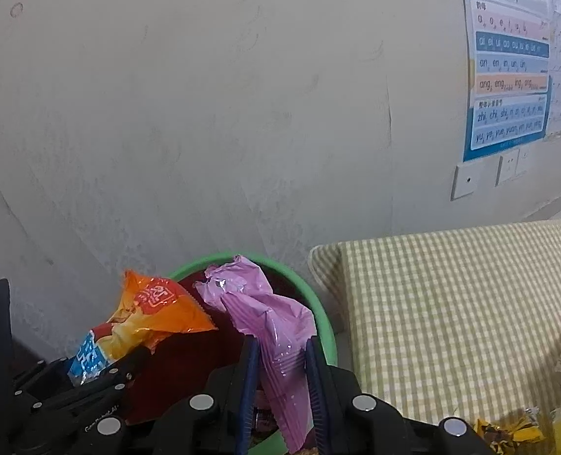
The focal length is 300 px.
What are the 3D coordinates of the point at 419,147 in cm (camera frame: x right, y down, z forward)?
(25.3, -15.4, 50.1)

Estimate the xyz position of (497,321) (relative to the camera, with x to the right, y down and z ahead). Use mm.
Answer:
(223, 87, 239)

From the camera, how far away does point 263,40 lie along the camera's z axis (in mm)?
330

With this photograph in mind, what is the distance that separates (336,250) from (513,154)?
2.015 ft

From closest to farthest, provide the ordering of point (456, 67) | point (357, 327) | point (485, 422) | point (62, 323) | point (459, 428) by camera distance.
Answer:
1. point (459, 428)
2. point (485, 422)
3. point (357, 327)
4. point (456, 67)
5. point (62, 323)

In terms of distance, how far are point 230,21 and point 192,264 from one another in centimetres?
30.6

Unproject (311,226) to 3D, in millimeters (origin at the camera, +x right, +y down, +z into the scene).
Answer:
(54, -2, 530)

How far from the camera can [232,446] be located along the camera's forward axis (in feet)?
0.191

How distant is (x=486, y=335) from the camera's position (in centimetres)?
23.2

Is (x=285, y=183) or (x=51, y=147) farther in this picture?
(x=285, y=183)

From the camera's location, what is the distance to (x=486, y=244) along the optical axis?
311 mm

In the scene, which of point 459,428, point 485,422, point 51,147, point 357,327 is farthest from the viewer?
point 51,147

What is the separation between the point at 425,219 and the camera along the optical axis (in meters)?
0.620

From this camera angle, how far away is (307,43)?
347mm

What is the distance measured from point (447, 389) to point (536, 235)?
260mm

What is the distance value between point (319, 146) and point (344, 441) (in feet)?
1.398

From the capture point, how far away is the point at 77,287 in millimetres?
438

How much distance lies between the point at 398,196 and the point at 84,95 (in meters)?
0.547

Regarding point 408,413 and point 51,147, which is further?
point 51,147

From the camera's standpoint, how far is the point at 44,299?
0.424 meters

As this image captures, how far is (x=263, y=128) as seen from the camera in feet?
1.322

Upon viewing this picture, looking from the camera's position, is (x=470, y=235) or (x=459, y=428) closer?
(x=459, y=428)

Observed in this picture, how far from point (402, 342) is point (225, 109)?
0.342m
